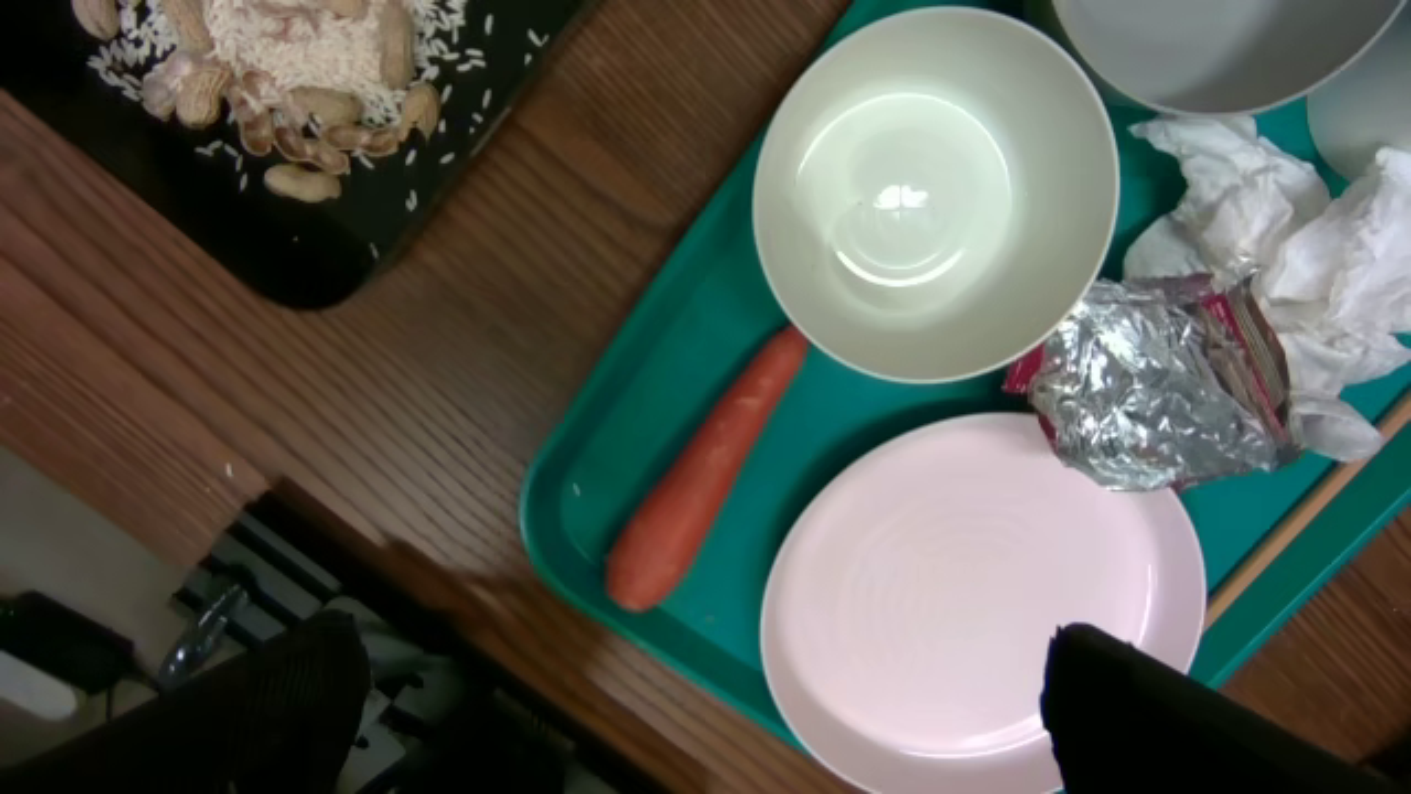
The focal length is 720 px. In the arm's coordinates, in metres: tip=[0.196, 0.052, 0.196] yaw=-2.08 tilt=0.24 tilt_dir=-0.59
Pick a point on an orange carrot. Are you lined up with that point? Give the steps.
Orange carrot: pixel (669, 528)
Going straight down, the gripper lands at: (696, 372)
Gap right in the image ≈ -0.010 m
Gap up in the image ≈ -0.058 m
Image right, in the arm's axes = (cos(yaw), sin(yaw)) = (cos(-2.08), sin(-2.08)) = (-0.487, -0.873)
Image up, in the arm's axes = (-sin(yaw), cos(yaw)) = (0.873, -0.487)
Move = gap right · image right + gap up · image up = -0.010 · (-0.487, -0.873) + (-0.058) · (0.873, -0.487) = (-0.046, 0.037) m
Goal = tip + move = (0.196, 0.052) + (-0.046, 0.037) = (0.150, 0.089) m
Distance to move = √((-0.046)² + 0.037²) = 0.059 m
Lined up (within 0.02 m)? 0.059 ≥ 0.02, so no
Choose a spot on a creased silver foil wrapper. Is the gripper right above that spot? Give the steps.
Creased silver foil wrapper: pixel (1154, 428)
Going straight down, the gripper lands at: (696, 372)
Gap right in the image ≈ 0.163 m
Gap up in the image ≈ -0.011 m
Image right, in the arm's axes = (cos(yaw), sin(yaw)) = (cos(-2.08), sin(-2.08)) = (-0.487, -0.873)
Image up, in the arm's axes = (-sin(yaw), cos(yaw)) = (0.873, -0.487)
Move = gap right · image right + gap up · image up = 0.163 · (-0.487, -0.873) + (-0.011) · (0.873, -0.487) = (-0.089, -0.137) m
Goal = tip + move = (0.196, 0.052) + (-0.089, -0.137) = (0.107, -0.085) m
Distance to move = √((-0.089)² + (-0.137)²) = 0.163 m
Lined up (within 0.02 m)? 0.163 ≥ 0.02, so no
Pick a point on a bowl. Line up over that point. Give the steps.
Bowl: pixel (938, 173)
Going straight down, the gripper lands at: (696, 372)
Gap right in the image ≈ 0.091 m
Gap up in the image ≈ 0.078 m
Image right, in the arm's axes = (cos(yaw), sin(yaw)) = (cos(-2.08), sin(-2.08)) = (-0.487, -0.873)
Image up, in the arm's axes = (-sin(yaw), cos(yaw)) = (0.873, -0.487)
Move = gap right · image right + gap up · image up = 0.091 · (-0.487, -0.873) + 0.078 · (0.873, -0.487) = (0.024, -0.117) m
Goal = tip + move = (0.196, 0.052) + (0.024, -0.117) = (0.220, -0.065) m
Distance to move = √(0.024² + (-0.117)²) = 0.119 m
Lined up already (within 0.02 m)? 0.119 ≥ 0.02, so no
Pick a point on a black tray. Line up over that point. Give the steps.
Black tray: pixel (305, 252)
Going straight down, the gripper lands at: (696, 372)
Gap right in the image ≈ -0.153 m
Gap up in the image ≈ 0.047 m
Image right, in the arm's axes = (cos(yaw), sin(yaw)) = (cos(-2.08), sin(-2.08)) = (-0.487, -0.873)
Image up, in the arm's axes = (-sin(yaw), cos(yaw)) = (0.873, -0.487)
Move = gap right · image right + gap up · image up = -0.153 · (-0.487, -0.873) + 0.047 · (0.873, -0.487) = (0.116, 0.111) m
Goal = tip + move = (0.196, 0.052) + (0.116, 0.111) = (0.312, 0.163) m
Distance to move = √(0.116² + 0.111²) = 0.161 m
Lined up already (within 0.02 m)? 0.161 ≥ 0.02, so no
